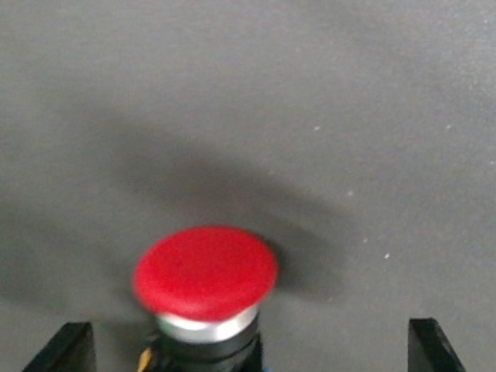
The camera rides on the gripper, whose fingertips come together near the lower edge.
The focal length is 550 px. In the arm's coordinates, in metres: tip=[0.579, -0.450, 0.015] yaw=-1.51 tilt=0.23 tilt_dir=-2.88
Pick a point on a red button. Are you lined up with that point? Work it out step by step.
Red button: at (206, 274)
Spot straight below the gripper: (254, 357)
Gap right in the image ≈ -0.012 m
Gap up in the image ≈ 0.031 m
Image right, in the arm's axes = (cos(yaw), sin(yaw)) = (cos(-1.51), sin(-1.51)) = (0.061, -0.998)
Image up, in the arm's axes = (-sin(yaw), cos(yaw)) = (0.998, 0.061)
Move = gap right × image right + gap up × image up = -0.012 × (0.061, -0.998) + 0.031 × (0.998, 0.061) = (0.030, 0.014) m
Goal = tip + move = (0.579, -0.450) + (0.030, 0.014) = (0.609, -0.436) m
Length of the move = √(0.030² + 0.014²) = 0.033 m
Lined up (within 0.02 m)? 0.033 ≥ 0.02, so no
